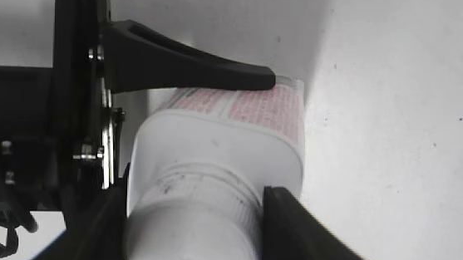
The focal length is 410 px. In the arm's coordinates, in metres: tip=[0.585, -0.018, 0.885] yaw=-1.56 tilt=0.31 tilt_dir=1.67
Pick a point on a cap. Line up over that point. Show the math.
Cap: at (189, 259)
Going straight down, the gripper lands at: (194, 218)
Error right in the picture ≈ 0.003 m
Error up in the picture ≈ 0.000 m
Picture right, in the arm's axes = (cos(yaw), sin(yaw)) = (cos(-1.56), sin(-1.56)) = (0.011, -1.000)
Picture up, in the arm's axes = (-sin(yaw), cos(yaw)) = (1.000, 0.011)
Move = error right * picture right + error up * picture up = 0.003 * (0.011, -1.000) + 0.000 * (1.000, 0.011) = (0.000, -0.003) m
Goal = tip + move = (0.585, -0.018) + (0.000, -0.003) = (0.585, -0.021) m
Length of the move = sqrt(0.000^2 + (-0.003)^2) = 0.003 m
Lined up already (within 0.02 m)? 0.003 < 0.02, so yes
